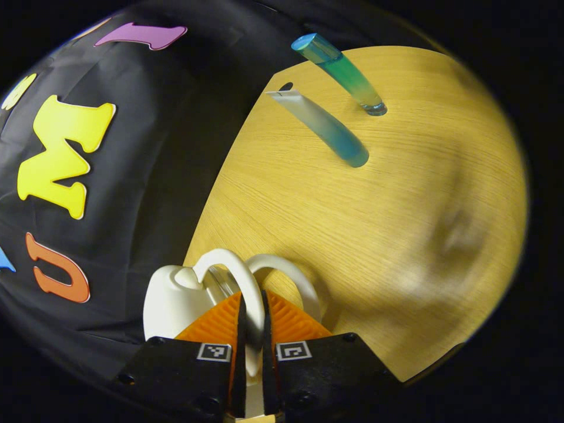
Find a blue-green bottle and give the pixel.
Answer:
[342,73]

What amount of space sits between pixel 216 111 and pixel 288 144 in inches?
11.41

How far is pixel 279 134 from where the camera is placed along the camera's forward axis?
32.3 cm

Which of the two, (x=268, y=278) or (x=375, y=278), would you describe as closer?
(x=375, y=278)

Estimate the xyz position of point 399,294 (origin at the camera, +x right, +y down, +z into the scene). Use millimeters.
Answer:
(98, 73, 116)

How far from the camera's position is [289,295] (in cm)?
19.3

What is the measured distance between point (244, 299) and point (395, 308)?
121 millimetres

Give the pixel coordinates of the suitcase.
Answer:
[171, 299]

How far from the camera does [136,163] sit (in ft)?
1.14

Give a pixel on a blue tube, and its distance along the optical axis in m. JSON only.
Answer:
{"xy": [325, 126], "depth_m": 0.132}

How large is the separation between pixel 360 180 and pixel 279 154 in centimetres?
16.5

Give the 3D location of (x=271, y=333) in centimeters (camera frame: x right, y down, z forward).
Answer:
(-0.3, 7.3, 7.9)

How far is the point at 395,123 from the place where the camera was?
156mm

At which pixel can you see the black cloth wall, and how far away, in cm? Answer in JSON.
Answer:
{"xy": [145, 147], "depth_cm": 34.8}

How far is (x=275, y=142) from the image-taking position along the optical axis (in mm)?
324

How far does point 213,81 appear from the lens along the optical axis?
0.37 m

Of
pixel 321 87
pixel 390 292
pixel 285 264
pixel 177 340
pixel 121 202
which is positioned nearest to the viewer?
pixel 177 340

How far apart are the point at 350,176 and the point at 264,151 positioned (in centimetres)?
20.6

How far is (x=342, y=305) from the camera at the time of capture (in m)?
0.15

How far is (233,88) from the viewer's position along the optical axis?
41.9cm

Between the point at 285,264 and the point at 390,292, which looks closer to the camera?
the point at 390,292
